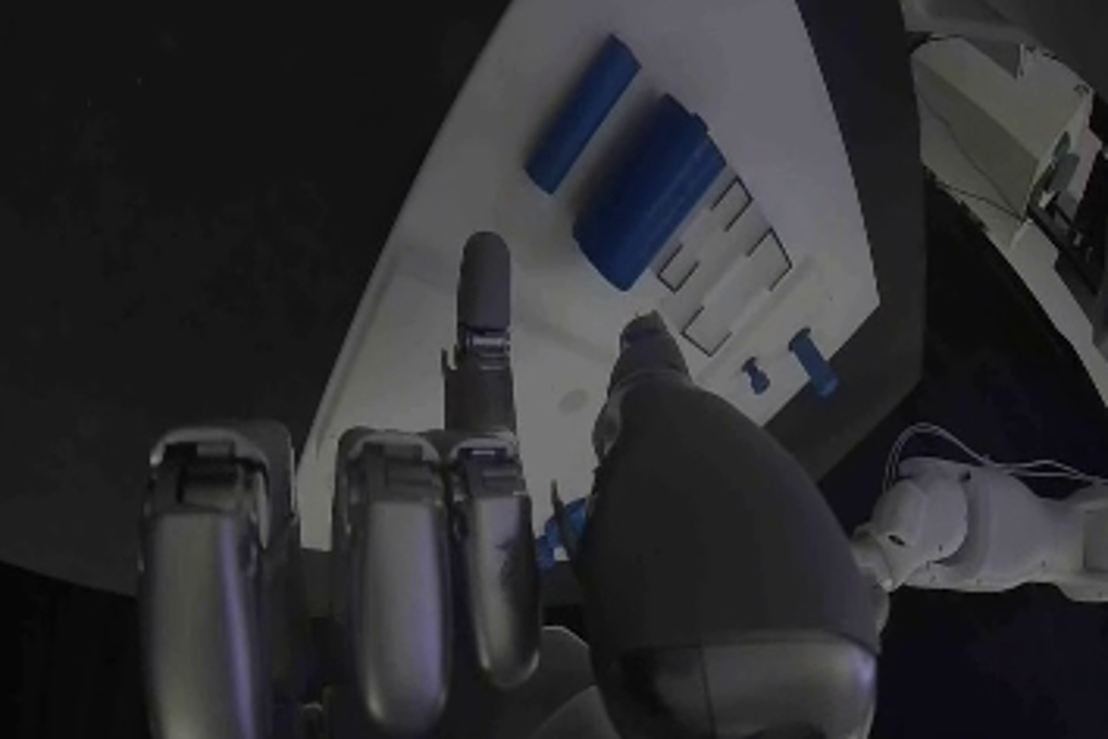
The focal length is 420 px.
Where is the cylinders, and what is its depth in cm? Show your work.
Pixel: (633, 167)
Edge pixels: (592, 261), (700, 119)
Size in the image = √((700 − 592)² + (261 − 119)²) = 178 px
True size ≈ 5.9 cm
Distance = focal length × true size ÷ size in the image = 420 × 5.9 ÷ 178 = 13.9 cm
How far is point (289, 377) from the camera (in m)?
0.176
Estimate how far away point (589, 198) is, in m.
0.167
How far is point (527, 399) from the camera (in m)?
0.224
